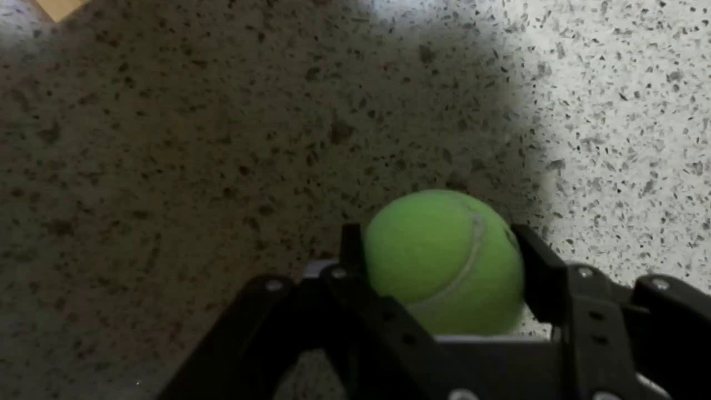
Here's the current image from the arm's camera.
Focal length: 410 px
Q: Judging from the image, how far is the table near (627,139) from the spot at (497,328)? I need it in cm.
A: 13.0 cm
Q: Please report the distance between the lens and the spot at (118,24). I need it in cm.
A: 17.2 cm
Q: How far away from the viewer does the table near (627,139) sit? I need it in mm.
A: 202 mm
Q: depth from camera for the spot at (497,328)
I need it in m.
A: 0.137 m
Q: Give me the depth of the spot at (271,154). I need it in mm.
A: 184 mm
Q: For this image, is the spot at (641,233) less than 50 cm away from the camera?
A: yes
